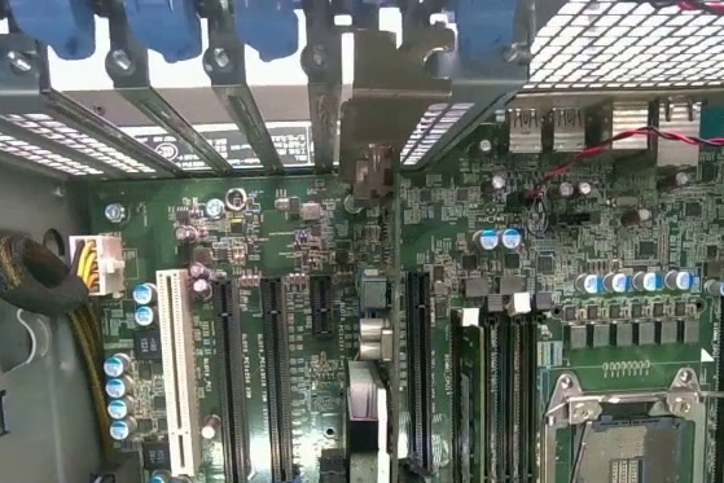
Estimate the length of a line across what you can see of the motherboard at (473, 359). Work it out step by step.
Physical size ≈ 27.1 cm
Edges: (111, 409), (719, 326)
Size in the image = √((719 − 111)² + (409 − 326)²) = 614 px
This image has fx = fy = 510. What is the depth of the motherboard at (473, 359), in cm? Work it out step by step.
Distance from the camera = focal length × physical size ÷ size in the image = 510 × 27.1 ÷ 614 = 22.5 cm
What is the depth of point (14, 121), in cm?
12.3
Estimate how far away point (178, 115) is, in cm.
12.9
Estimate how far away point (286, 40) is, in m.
0.100
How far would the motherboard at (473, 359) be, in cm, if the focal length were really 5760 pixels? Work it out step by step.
Distance from the camera = focal length × physical size ÷ size in the image = 5760 × 27.1 ÷ 614 = 254.2 cm
